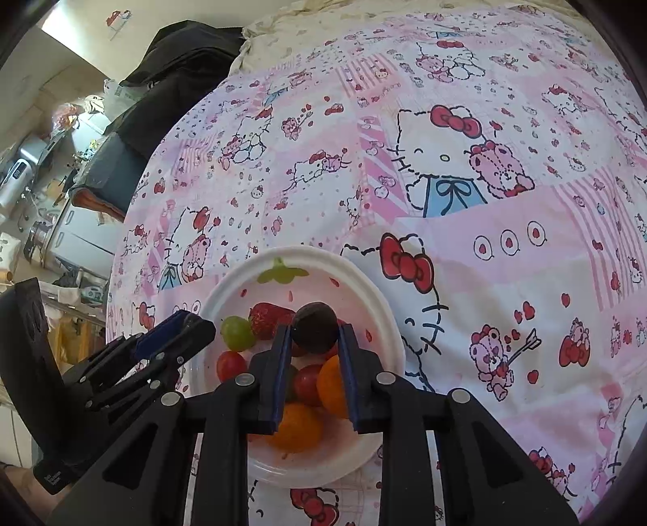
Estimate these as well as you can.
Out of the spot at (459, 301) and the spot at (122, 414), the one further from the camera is the spot at (459, 301).
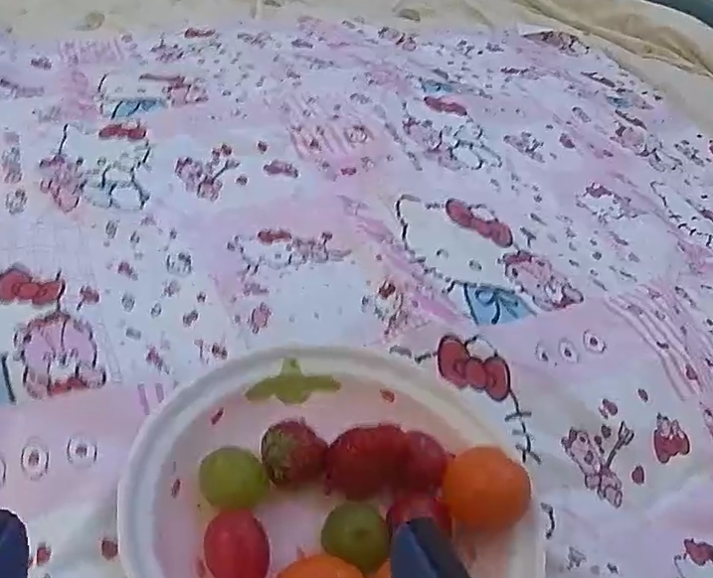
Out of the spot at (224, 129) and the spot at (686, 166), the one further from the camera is the spot at (686, 166).
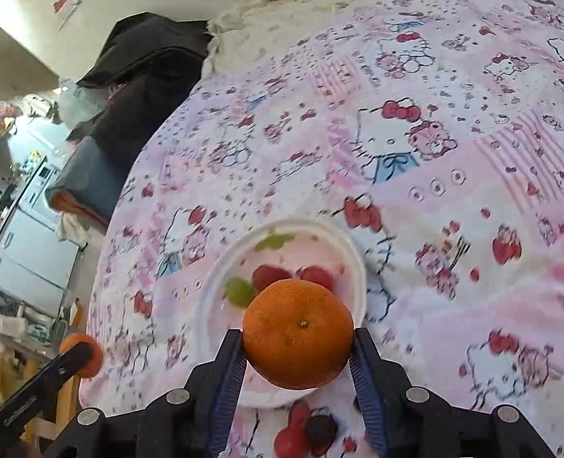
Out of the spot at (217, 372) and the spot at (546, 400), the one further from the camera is the spot at (546, 400).
